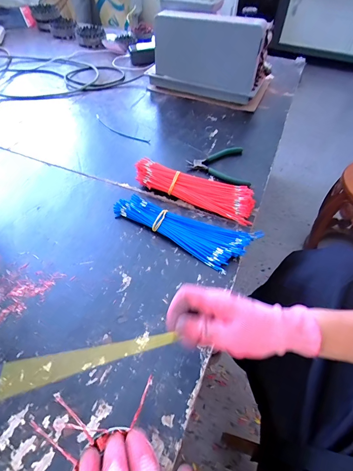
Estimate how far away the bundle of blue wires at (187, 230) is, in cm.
52.1
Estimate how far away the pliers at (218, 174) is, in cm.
66.4
